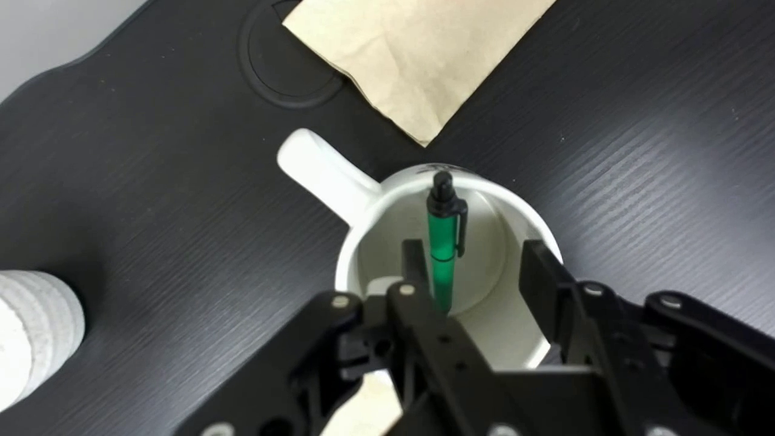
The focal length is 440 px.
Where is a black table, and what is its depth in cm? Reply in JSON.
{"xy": [181, 181], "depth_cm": 27.1}
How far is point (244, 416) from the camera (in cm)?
8.1
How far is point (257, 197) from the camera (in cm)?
27.1
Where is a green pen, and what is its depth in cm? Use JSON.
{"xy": [444, 242], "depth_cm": 17.6}
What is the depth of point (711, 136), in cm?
26.0
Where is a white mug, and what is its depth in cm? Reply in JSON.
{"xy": [347, 266], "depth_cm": 17.0}
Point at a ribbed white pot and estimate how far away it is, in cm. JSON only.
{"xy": [48, 327], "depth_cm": 24.4}
